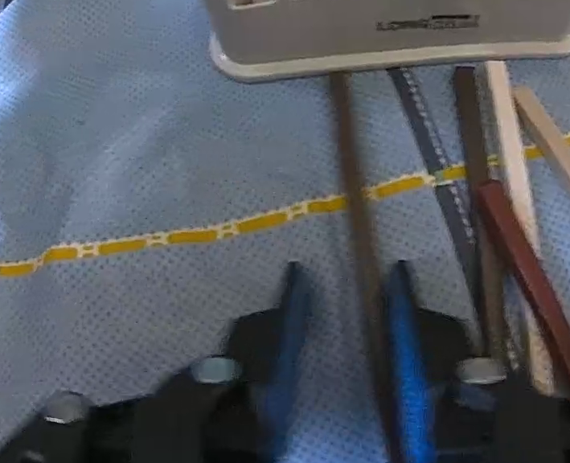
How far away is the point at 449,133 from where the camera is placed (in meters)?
0.143

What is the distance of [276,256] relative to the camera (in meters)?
0.135

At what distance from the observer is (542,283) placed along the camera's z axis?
0.116 meters

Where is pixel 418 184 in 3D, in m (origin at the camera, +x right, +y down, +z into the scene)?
(0.038, -0.013, 0.139)

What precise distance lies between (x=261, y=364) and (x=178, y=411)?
0.066 feet

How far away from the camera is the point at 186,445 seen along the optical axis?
7.0cm

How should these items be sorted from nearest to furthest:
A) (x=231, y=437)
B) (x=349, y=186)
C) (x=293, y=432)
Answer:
1. (x=231, y=437)
2. (x=293, y=432)
3. (x=349, y=186)

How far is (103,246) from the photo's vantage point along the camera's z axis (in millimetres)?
139

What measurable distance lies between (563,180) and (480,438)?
0.305 ft

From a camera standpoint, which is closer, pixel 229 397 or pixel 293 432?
pixel 229 397

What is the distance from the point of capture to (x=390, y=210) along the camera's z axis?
13.7 cm

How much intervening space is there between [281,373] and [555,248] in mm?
87

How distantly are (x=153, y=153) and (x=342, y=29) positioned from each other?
0.070 m

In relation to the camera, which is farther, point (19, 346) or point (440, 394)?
point (19, 346)

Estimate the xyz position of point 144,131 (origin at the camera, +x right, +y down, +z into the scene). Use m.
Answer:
(-0.046, -0.031, 0.152)

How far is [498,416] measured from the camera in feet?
0.229

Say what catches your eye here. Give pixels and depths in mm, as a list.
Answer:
- dark brown chopstick (358,186): 140 mm
- blue cloth (85,162): 149 mm

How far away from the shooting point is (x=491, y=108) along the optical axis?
14.1 centimetres
